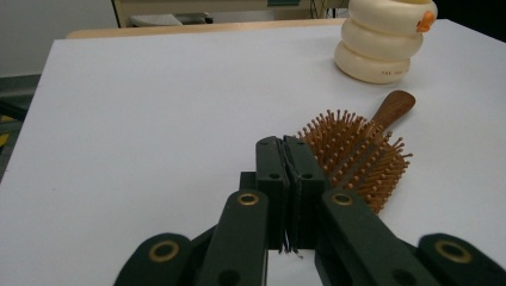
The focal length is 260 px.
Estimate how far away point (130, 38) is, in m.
0.391
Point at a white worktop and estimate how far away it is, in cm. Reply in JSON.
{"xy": [148, 119], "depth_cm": 25.6}
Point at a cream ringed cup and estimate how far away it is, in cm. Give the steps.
Location: (383, 41)
Edges: (343, 25), (420, 47)
Size in the image = √((420 - 343)² + (47 - 25)²) = 80 px
Physical size ≈ 9.8 cm
Distance = focal length × physical size / size in the image = 260 × 9.8 / 80 = 31.9 cm
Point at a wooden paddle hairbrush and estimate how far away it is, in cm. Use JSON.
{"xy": [359, 148], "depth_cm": 19.2}
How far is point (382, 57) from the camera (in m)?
0.321
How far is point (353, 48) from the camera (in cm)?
33.2
